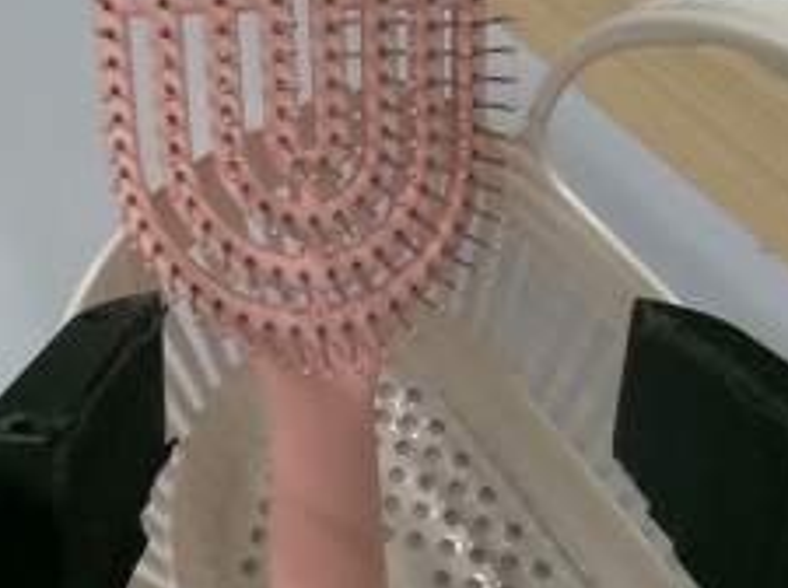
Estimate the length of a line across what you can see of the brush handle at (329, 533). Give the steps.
Real size ≈ 2.1 cm
Edges: (270, 535), (378, 532)
Apparent size = √((378 − 270)² + (535 − 532)²) = 108 px
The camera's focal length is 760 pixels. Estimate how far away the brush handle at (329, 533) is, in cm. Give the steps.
Distance from the camera = focal length × real size ÷ apparent size = 760 × 2.1 ÷ 108 = 14.8 cm
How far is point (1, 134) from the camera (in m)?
0.304
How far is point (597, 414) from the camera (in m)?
0.172
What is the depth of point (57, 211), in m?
0.282
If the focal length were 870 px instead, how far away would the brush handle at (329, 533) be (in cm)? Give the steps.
Distance from the camera = focal length × real size ÷ apparent size = 870 × 2.1 ÷ 108 = 16.9 cm
